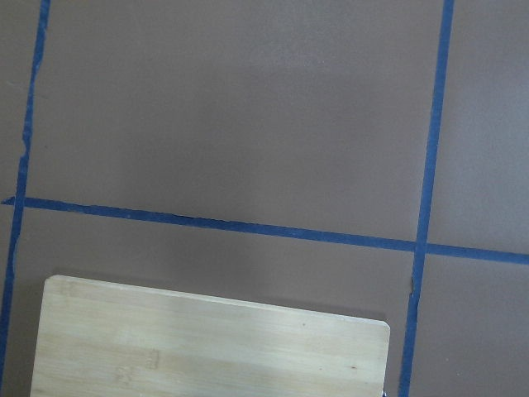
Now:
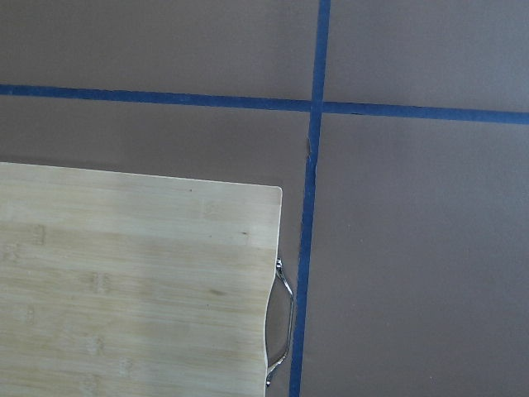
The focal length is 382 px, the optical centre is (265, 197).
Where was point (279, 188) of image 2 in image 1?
[388, 327]
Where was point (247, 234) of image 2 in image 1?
[356, 368]
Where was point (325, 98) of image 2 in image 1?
[429, 240]
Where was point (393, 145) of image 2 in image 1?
[490, 287]
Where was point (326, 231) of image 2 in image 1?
[427, 365]
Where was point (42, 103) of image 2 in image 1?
[160, 230]
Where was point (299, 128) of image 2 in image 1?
[404, 267]
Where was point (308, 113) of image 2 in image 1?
[413, 253]
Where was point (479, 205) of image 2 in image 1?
out of view
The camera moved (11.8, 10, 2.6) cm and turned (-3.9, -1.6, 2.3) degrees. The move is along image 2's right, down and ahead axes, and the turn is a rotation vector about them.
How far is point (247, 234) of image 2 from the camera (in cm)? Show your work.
In image 1: (356, 368)
Lens distortion: small
Corrected for the turn = (356, 368) rotated by (3.9, 1.6, -2.3) degrees = (371, 335)
Parallax in x = 371 - 247 = 124 px
Pixels from centre = 371 - 265 = 106 px
Depth = (focal length * move right - pixels from centre * move ahead) / parallax = (382 * 11.8 - 106 * 2.6) / 124 = (4507.6 - 275.6) / 124 = 4232 / 124 = 34.1 cm
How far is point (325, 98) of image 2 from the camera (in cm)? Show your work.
In image 1: (429, 240)
Lens distortion: small
Corrected for the turn = (429, 240) rotated by (3.9, 1.6, -2.3) degrees = (442, 207)
Parallax in x = 442 - 325 = 117 px
Pixels from centre = 442 - 265 = 177 px
Depth = (focal length * move right - pixels from centre * move ahead) / parallax = (382 * 11.8 - 177 * 2.6) / 117 = (4507.6 - 460.2) / 117 = 4047.4 / 117 = 34.6 cm
